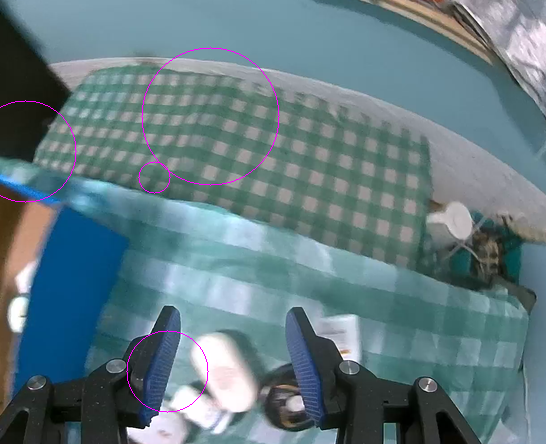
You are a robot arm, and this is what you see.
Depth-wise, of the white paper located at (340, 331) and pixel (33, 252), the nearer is the white paper located at (340, 331).
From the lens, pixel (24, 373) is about 11.6 cm away.
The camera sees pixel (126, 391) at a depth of 6.0 cm.
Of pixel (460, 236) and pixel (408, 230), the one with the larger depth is pixel (460, 236).
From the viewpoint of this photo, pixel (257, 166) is 64.7 cm away.
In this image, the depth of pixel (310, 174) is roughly 64.9 cm.
